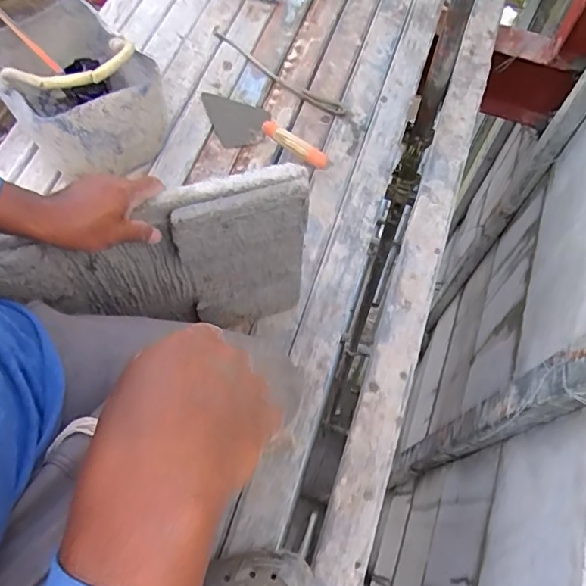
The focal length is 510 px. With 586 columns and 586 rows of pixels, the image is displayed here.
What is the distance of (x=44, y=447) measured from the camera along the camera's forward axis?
0.484 meters

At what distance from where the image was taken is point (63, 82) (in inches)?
31.13

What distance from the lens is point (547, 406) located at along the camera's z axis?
803 millimetres

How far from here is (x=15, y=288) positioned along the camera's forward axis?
61.9 cm

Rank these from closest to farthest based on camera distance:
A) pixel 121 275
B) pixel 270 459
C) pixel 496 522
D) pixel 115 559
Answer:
pixel 115 559, pixel 121 275, pixel 270 459, pixel 496 522

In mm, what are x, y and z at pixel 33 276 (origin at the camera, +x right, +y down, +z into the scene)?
(-311, -20, 613)

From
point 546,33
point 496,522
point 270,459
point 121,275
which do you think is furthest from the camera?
point 546,33

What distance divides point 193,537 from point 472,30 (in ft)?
4.688

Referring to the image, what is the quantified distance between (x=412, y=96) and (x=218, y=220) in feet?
2.586

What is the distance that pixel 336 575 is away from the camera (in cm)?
75.7

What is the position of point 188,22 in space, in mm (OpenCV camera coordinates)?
(-270, -697, 1313)

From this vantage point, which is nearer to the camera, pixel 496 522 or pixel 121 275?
pixel 121 275

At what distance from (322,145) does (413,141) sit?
1.258ft

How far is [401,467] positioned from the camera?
5.741ft

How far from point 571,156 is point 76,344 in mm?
1137

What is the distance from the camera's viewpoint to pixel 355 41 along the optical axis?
1263 mm

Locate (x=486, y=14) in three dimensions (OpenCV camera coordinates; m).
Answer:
(0.502, -0.722, 1.321)

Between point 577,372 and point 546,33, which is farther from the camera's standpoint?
point 546,33

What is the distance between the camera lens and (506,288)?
1495 millimetres

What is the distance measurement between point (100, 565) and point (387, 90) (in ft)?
3.839

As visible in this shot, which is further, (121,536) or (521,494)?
(521,494)

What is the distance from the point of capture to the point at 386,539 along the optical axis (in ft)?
6.005

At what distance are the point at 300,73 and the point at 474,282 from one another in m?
1.015
